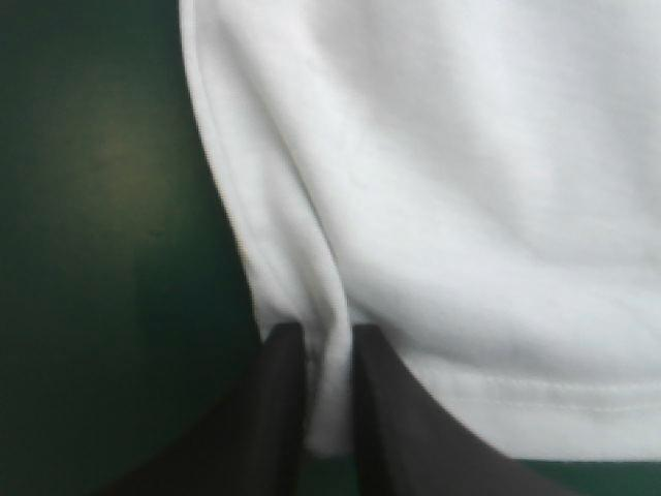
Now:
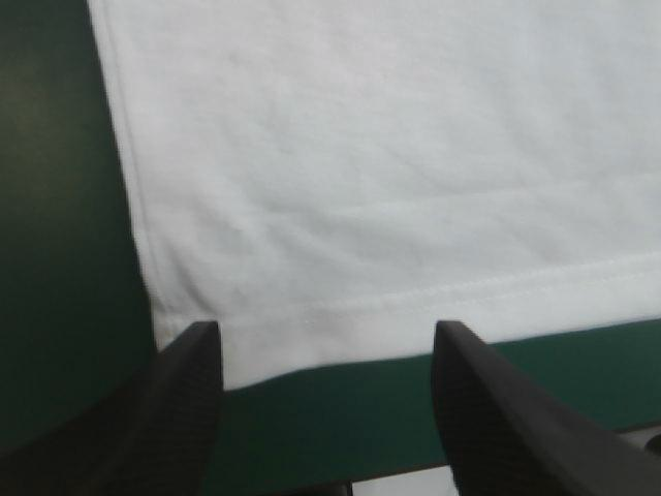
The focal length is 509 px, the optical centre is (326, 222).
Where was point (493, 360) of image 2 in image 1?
on the gripper
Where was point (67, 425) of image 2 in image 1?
on the gripper
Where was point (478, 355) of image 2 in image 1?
on the gripper
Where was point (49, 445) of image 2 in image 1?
on the gripper
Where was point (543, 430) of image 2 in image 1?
on the gripper
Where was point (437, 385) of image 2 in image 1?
on the gripper
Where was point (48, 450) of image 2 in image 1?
on the gripper
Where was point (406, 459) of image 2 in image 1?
out of view
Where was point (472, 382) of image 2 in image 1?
on the gripper
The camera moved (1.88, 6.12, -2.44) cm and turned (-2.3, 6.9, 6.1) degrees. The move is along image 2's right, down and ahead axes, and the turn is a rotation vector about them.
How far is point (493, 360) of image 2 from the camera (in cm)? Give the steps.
In image 1: it moves with the camera, so can't triangulate
Depth by eye ≈ 9.6 cm
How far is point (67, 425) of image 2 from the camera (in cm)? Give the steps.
In image 1: it moves with the camera, so can't triangulate
Depth by eye ≈ 7.6 cm
